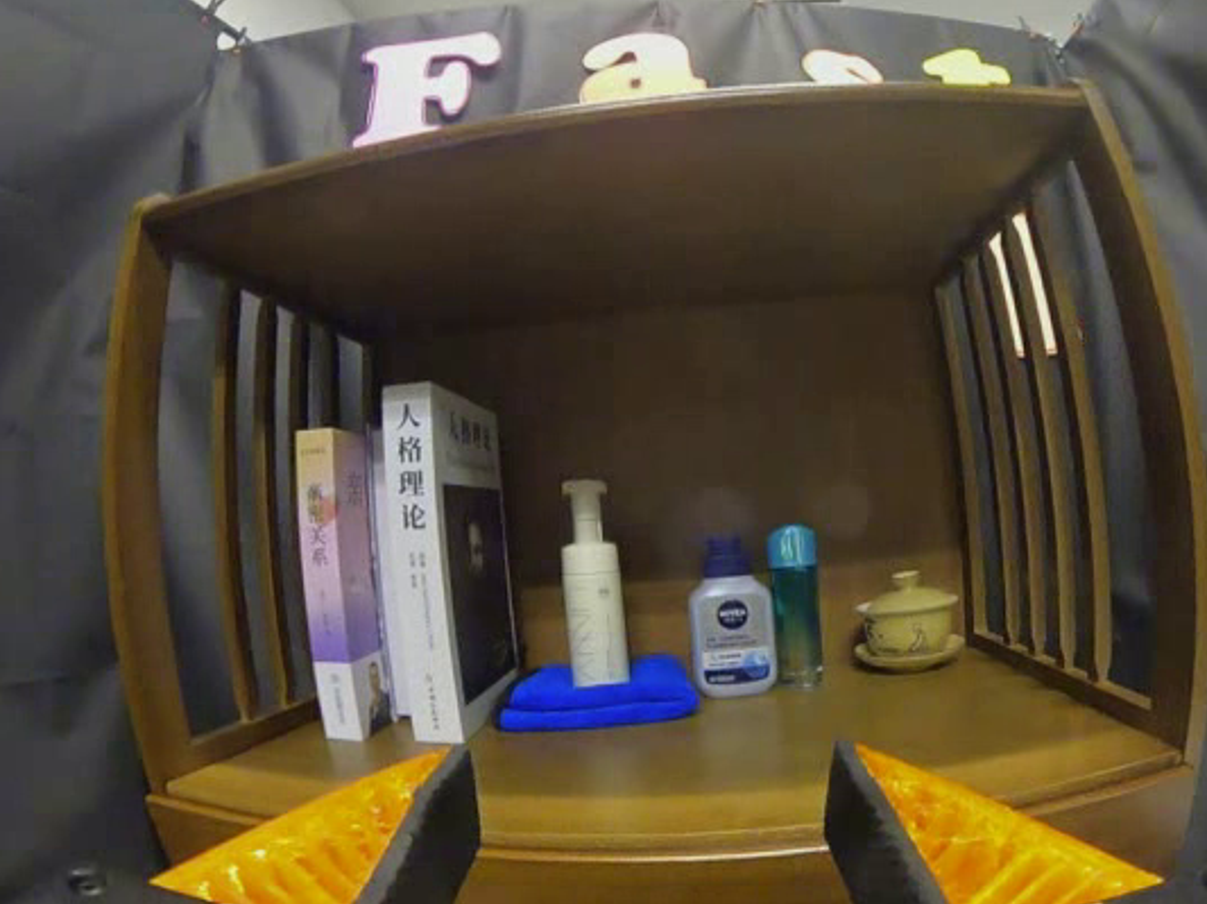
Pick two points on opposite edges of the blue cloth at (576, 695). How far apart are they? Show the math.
Physical span ~ 12.8 cm
Edge pixels: (506, 702), (691, 684)
Apparent span = sqrt((691 - 506)**2 + (702 - 684)**2) = 186 px
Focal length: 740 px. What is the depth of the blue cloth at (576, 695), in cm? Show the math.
Depth = focal length * physical span / apparent span = 740 * 12.8 / 186 = 50.9 cm
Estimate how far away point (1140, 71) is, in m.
1.165
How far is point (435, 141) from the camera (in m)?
0.345
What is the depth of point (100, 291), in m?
0.837
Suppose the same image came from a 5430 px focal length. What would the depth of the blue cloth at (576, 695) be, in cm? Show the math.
Depth = focal length * physical span / apparent span = 5430 * 12.8 / 186 = 373.7 cm
